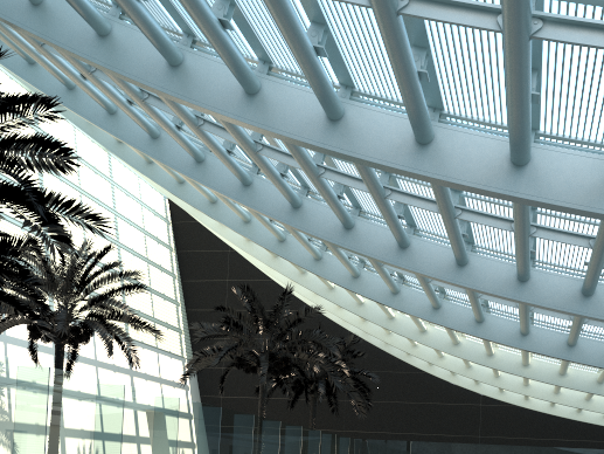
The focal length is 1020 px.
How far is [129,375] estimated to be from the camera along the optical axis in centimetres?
3497

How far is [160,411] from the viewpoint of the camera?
18.4 m

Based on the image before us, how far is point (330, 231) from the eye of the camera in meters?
17.1

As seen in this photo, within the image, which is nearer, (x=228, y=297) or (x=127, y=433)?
(x=127, y=433)

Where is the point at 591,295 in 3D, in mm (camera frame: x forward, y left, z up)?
(15948, -4337, -1069)

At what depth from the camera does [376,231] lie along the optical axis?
16896mm

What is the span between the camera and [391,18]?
7934 mm

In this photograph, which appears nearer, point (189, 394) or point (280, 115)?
point (280, 115)

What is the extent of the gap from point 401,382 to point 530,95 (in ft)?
108

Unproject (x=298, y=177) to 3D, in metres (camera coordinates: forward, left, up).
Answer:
(16.84, 0.07, 0.76)

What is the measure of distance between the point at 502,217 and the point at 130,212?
27.5 metres

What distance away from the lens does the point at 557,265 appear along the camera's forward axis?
1622 cm

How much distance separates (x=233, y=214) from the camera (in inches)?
945

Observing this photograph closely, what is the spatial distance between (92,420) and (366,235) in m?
5.30

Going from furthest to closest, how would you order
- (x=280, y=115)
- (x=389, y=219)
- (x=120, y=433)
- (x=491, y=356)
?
(x=491, y=356) → (x=120, y=433) → (x=389, y=219) → (x=280, y=115)

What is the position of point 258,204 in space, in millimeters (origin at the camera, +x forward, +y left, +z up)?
(17434, 730, 363)

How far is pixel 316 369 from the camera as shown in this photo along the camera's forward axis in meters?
36.9

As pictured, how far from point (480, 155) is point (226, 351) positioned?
63.0ft

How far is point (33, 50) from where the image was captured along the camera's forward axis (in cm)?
1715

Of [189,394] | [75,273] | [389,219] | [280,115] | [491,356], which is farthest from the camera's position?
[189,394]

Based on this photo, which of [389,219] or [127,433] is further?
[127,433]

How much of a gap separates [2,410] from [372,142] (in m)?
5.84

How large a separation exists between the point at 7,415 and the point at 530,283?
8.19 m
